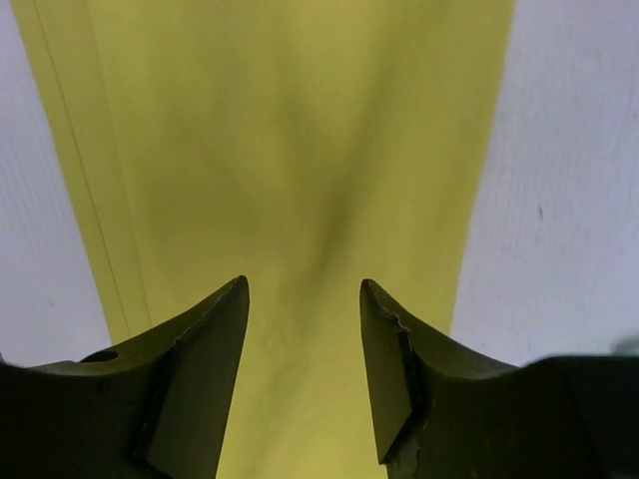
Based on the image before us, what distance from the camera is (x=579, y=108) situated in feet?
0.698

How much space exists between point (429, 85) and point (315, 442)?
0.249 m

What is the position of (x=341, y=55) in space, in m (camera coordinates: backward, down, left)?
(-0.189, -0.092, -0.011)

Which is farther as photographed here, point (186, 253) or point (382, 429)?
point (186, 253)

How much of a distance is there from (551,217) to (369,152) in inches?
4.75

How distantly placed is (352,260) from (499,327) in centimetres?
11.3

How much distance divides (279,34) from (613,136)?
0.193m

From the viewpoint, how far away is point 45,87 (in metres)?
0.194

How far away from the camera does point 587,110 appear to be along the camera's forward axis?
0.700 feet

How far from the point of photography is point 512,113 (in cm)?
21.1

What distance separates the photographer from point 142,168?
0.672 feet

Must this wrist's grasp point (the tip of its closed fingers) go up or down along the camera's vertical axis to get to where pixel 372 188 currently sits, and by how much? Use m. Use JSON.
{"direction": "up", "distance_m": 0.048}

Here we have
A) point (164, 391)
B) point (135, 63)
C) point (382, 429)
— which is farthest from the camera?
point (135, 63)

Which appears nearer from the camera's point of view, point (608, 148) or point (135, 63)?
point (135, 63)

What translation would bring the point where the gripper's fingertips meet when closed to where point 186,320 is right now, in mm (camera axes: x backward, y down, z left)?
(49, 3, 28)

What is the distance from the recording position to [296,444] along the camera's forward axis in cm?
28.4

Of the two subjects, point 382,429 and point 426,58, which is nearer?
point 382,429

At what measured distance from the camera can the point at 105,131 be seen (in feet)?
0.650

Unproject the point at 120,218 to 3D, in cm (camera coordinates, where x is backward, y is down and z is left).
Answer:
(-21.6, -1.5, 11.1)

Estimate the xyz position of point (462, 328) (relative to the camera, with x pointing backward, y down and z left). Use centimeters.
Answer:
(-25.8, 5.5, -9.5)

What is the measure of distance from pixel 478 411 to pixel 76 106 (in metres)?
0.223

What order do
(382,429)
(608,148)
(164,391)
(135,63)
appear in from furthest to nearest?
1. (608,148)
2. (135,63)
3. (382,429)
4. (164,391)

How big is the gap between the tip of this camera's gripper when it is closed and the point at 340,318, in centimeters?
10.5

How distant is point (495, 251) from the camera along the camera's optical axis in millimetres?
240

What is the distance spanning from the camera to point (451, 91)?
0.202m

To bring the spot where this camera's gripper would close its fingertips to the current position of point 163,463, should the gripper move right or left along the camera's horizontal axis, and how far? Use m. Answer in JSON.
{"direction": "left", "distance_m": 0.024}

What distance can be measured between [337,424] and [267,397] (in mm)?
56
